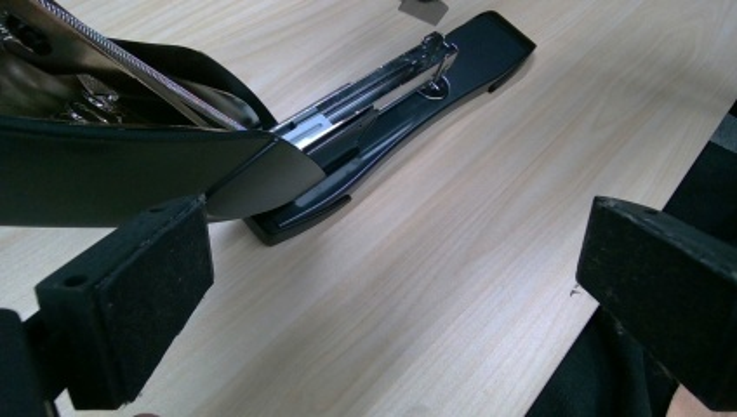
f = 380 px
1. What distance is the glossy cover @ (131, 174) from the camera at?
85 millimetres
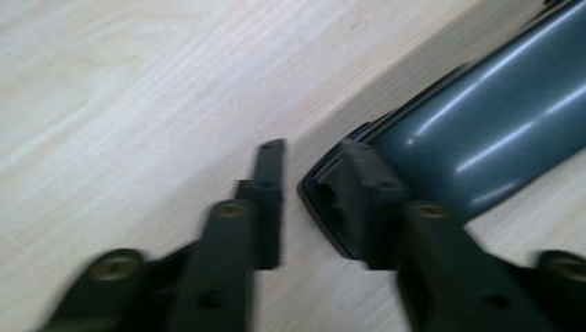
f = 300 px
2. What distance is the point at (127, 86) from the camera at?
152 millimetres
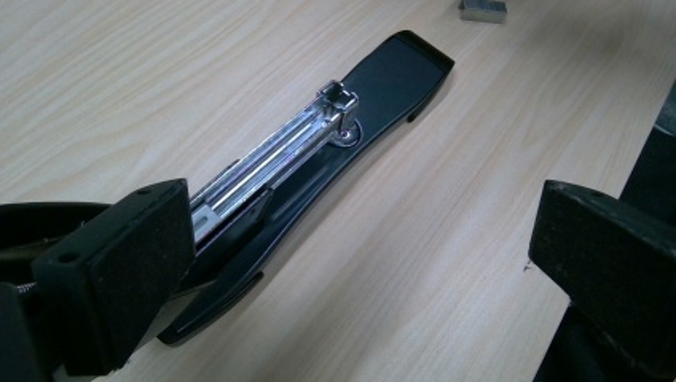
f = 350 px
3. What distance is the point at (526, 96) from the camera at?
243 millimetres
